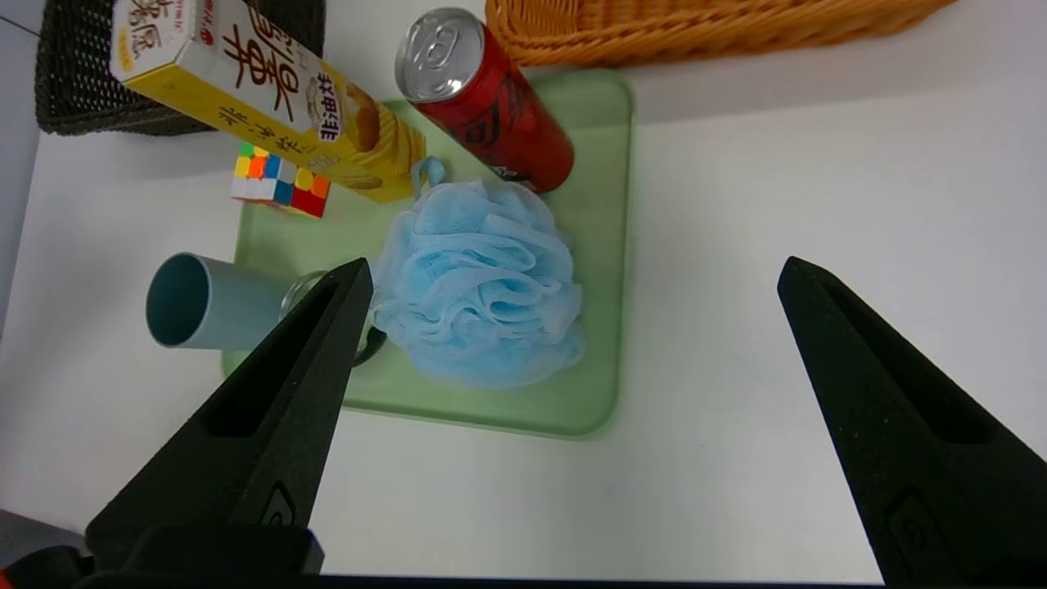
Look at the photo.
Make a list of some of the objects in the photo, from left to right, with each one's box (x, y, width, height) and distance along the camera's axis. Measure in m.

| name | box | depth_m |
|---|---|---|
| black wicker basket | [35, 0, 291, 136] | 0.556 |
| yellow snack box | [110, 0, 315, 201] | 0.266 |
| blue cup | [146, 253, 148, 97] | 0.418 |
| rubik's cube | [231, 142, 99, 76] | 0.440 |
| green tray | [235, 70, 397, 368] | 0.396 |
| blue mesh bath sponge | [371, 159, 213, 230] | 0.294 |
| red soda can | [395, 8, 179, 185] | 0.268 |

